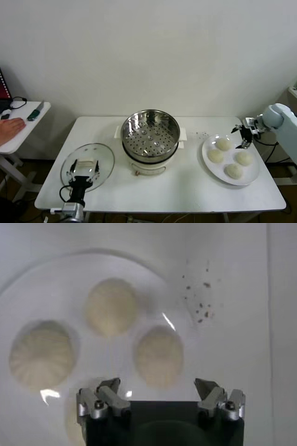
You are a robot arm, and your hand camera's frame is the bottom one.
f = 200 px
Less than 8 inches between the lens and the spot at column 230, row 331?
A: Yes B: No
B
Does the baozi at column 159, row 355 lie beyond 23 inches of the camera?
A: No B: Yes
A
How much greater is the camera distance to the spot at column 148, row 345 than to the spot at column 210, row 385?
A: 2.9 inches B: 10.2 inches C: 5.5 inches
C
